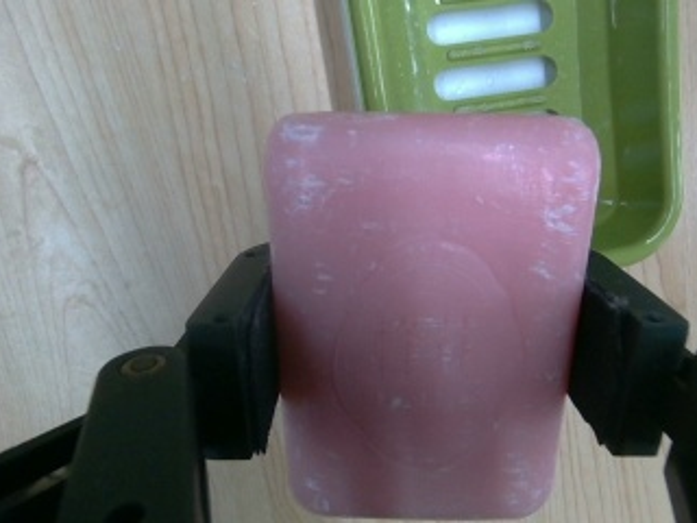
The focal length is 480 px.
Prompt: Camera-to-surface at (591, 168) range?
Response: That's 2.3 inches.

Prompt: Camera-to-surface at (593, 55) range?
Response: That's 5.7 inches.

Prompt: Camera-to-surface at (127, 140) range?
Response: That's 6.3 inches.

Prompt: Camera-to-surface at (192, 454) range?
Response: That's 2.0 inches.

